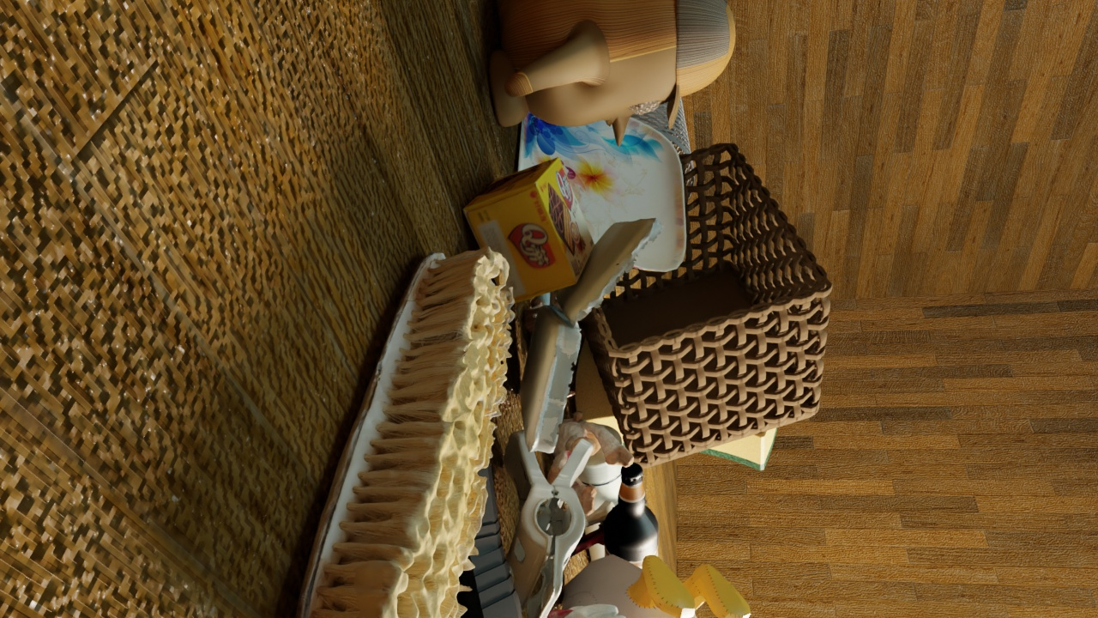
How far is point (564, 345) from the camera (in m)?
0.588
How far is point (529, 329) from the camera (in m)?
0.732
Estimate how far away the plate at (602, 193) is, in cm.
78.3
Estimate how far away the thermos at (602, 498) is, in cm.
97.1
